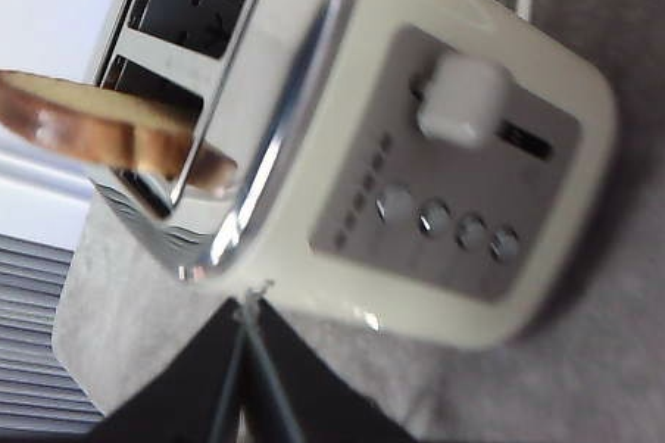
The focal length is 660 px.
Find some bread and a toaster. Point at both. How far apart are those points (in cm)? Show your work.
Bread: pixel (90, 124), depth: about 25.1 cm
Toaster: pixel (417, 140), depth: about 24.1 cm
Difference across the image: about 12.1 cm
Depth difference = 25.1 - 24.1 = 1.0 cm
Total distance = sqrt(difference across the image^2 + depth difference^2) = sqrt(12.1^2 + 1.0^2) = 12.1 cm
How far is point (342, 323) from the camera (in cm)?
43.4
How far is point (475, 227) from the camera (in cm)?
26.4
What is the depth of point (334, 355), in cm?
43.2
